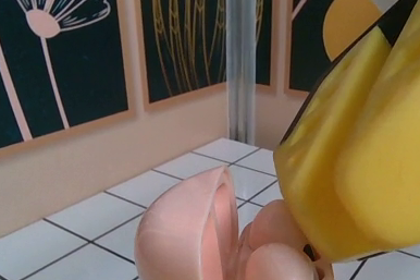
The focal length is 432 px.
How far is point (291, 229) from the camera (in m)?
0.09
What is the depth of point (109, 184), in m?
0.66
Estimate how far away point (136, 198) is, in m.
0.64
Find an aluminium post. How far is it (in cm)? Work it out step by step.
Pixel: (243, 37)
Endpoints: (226, 33), (256, 34)
Apparent size = sqrt((256 - 226)^2 + (34 - 33)^2) = 30 px
True size: about 5.7 cm
Distance from the camera = focal length * true size / apparent size = 432 * 5.7 / 30 = 82.1 cm
